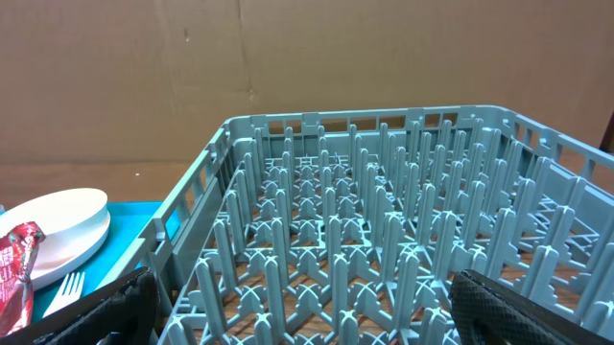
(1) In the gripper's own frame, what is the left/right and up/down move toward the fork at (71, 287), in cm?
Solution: 24.9 centimeters to the left; 17.9 centimeters down.
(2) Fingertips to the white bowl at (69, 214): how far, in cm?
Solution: 43.5 centimeters.
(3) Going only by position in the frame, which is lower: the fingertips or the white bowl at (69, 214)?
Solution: The fingertips.
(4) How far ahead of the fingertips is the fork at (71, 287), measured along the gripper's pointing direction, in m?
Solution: 0.174 meters.
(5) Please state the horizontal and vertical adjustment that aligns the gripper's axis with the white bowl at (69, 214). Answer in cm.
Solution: 30.9 centimeters to the left; 14.7 centimeters down.
